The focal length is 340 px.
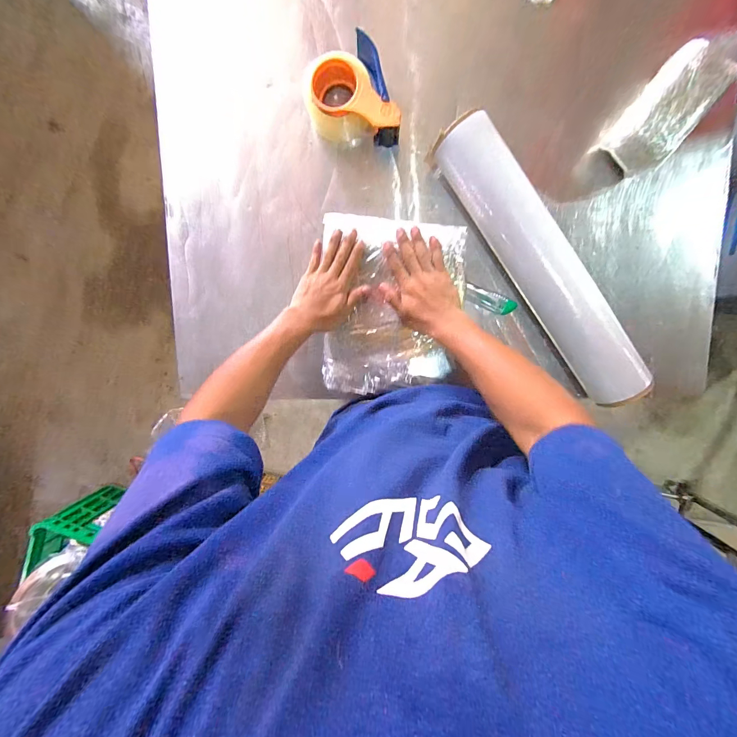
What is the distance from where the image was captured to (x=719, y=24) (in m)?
0.543

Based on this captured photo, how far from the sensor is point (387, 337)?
0.596m

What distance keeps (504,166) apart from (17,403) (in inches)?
82.46

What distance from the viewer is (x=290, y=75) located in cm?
60.0

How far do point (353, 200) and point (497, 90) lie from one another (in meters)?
0.298

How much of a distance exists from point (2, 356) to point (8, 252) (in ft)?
1.472

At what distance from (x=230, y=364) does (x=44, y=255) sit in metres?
1.629

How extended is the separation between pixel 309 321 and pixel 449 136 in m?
0.350

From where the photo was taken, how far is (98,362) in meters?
1.491

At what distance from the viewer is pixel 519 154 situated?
0.592 meters

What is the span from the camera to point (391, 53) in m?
0.584

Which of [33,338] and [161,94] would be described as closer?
[161,94]

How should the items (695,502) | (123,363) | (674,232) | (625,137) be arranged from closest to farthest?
(625,137), (674,232), (695,502), (123,363)

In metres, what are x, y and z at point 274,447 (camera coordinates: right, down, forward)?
(-0.394, 0.333, 1.423)

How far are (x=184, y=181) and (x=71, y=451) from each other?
145.8 cm

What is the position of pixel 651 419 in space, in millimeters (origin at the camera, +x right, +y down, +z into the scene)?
(1151, 209, 1379)

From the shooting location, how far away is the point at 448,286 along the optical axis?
546 mm

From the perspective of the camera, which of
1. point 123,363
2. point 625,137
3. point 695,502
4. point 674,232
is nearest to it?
point 625,137

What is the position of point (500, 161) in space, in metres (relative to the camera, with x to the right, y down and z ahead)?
(0.200, -0.313, 0.514)

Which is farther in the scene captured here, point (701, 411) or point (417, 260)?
point (701, 411)

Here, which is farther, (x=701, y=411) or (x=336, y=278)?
(x=701, y=411)

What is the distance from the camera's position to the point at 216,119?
608 mm

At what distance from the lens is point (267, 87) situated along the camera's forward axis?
60.3 cm
